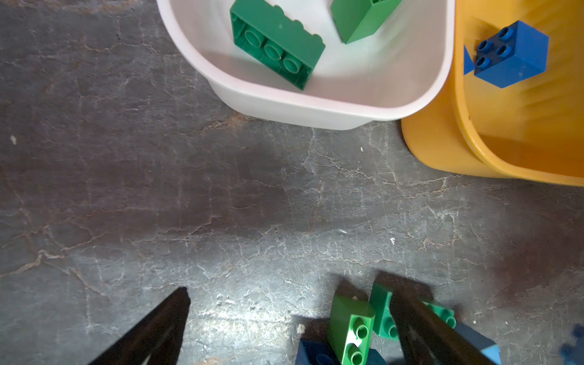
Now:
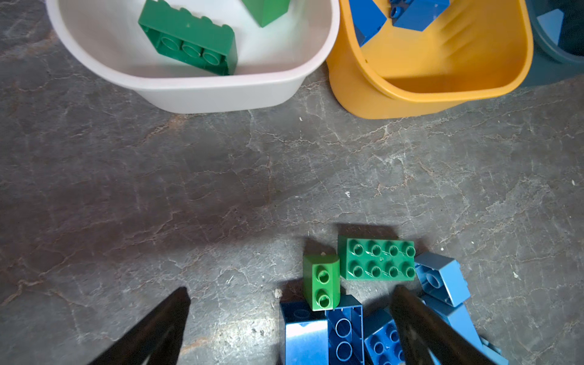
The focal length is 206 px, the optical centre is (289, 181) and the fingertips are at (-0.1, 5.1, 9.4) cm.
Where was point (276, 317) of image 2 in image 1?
[293, 354]
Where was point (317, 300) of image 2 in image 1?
[349, 355]
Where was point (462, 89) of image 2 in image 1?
[537, 166]
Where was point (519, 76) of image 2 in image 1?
out of view
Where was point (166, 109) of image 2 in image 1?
[230, 106]
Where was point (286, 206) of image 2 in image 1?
[328, 238]
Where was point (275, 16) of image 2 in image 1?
[362, 36]
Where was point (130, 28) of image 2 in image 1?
[213, 10]
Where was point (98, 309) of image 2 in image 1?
[113, 301]
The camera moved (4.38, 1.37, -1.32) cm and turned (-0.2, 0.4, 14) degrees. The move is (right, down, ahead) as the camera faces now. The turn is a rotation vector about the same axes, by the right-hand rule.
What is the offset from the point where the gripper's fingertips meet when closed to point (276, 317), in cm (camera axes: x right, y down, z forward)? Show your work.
In image 1: (293, 354)
Lens distortion: small
Without the rotation = (293, 354) rotated by (0.2, -0.4, -14) degrees = (333, 347)
Disparity in x = 333 - 276 = 57 px
Pixels from centre = 333 - 289 = 44 px
Depth = (focal length * move right - pixels from centre * move ahead) / disparity = (206 * 4.38 - 44 * (-1.32)) / 57 = (902.28 - (-58.08)) / 57 = 960.36 / 57 = 16.8 cm
Right of the camera: about -1.1 cm
Down from the camera: about 10.4 cm
From the fingertips = (right, down, depth) - fingertips = (-1.1, 10.4, 16.8) - (-0.1, 5.1, 9.4) = (-1.0, 5.3, 7.4) cm
Is that point where the fingertips would close? no
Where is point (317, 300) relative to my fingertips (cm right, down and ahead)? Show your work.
In image 1: (349, 355)
Lens distortion: small
Without the rotation = (349, 355) rotated by (0.2, -0.4, -14) degrees = (387, 334)
Disparity in x = 387 - 317 = 70 px
Pixels from centre = 387 - 289 = 98 px
Depth = (focal length * move right - pixels from centre * move ahead) / disparity = (206 * 4.38 - 98 * (-1.32)) / 70 = (902.28 - (-129.36)) / 70 = 1031.64 / 70 = 14.7 cm
Right of the camera: about 2.0 cm
Down from the camera: about 8.0 cm
From the fingertips = (right, down, depth) - fingertips = (2.0, 8.0, 14.7) - (-0.1, 5.1, 9.4) = (2.1, 2.9, 5.3) cm
Is that point where the fingertips would close? no
